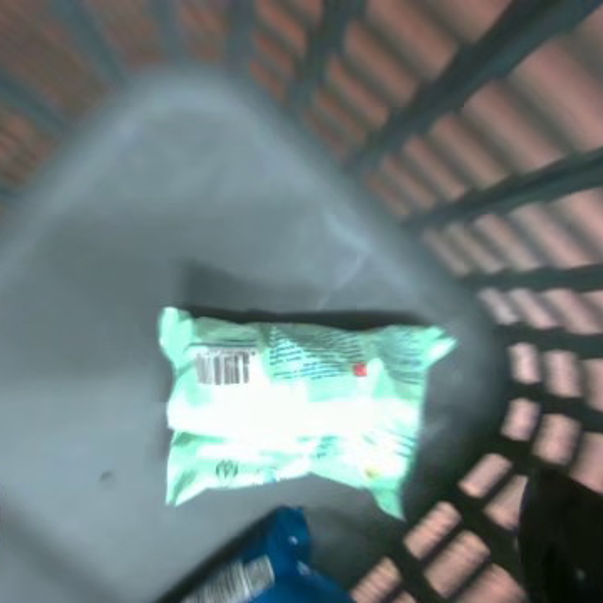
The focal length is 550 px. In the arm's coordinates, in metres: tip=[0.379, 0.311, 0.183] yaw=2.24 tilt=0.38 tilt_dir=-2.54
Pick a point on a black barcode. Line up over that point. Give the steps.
Black barcode: at (221, 365)
Going straight down, the gripper lands at: (239, 361)
Gap right in the picture ≈ -0.008 m
Gap up in the picture ≈ -0.002 m
Picture right, in the arm's axes = (cos(yaw), sin(yaw)) = (cos(2.24), sin(2.24)) = (-0.620, 0.784)
Picture up, in the arm's axes = (-sin(yaw), cos(yaw)) = (-0.784, -0.620)
Move = gap right × picture right + gap up × picture up = -0.008 × (-0.620, 0.784) + (-0.002) × (-0.784, -0.620) = (0.007, -0.005) m
Target = tip + move = (0.379, 0.311) + (0.007, -0.005) = (0.386, 0.306) m
Distance to move = √(0.007² + (-0.005)²) = 0.009 m
Lined up before moving (within 0.02 m)? 0.009 < 0.02, so yes
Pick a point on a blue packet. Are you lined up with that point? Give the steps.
Blue packet: at (270, 577)
Going straight down, the gripper lands at: (239, 361)
Gap right in the picture ≈ 0.014 m
Gap up in the picture ≈ -0.099 m
Picture right, in the arm's axes = (cos(yaw), sin(yaw)) = (cos(2.24), sin(2.24)) = (-0.620, 0.784)
Picture up, in the arm's axes = (-sin(yaw), cos(yaw)) = (-0.784, -0.620)
Move = gap right × picture right + gap up × picture up = 0.014 × (-0.620, 0.784) + (-0.099) × (-0.784, -0.620) = (0.069, 0.072) m
Target = tip + move = (0.379, 0.311) + (0.069, 0.072) = (0.448, 0.383) m
Distance to move = √(0.069² + 0.072²) = 0.100 m
Lined up (within 0.02 m)? 0.100 ≥ 0.02, so no
